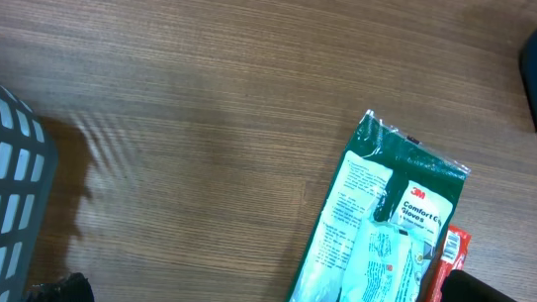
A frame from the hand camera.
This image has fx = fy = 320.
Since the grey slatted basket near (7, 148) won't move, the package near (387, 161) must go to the left in the image to meet it.
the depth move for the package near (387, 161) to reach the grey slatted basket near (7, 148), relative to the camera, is closer
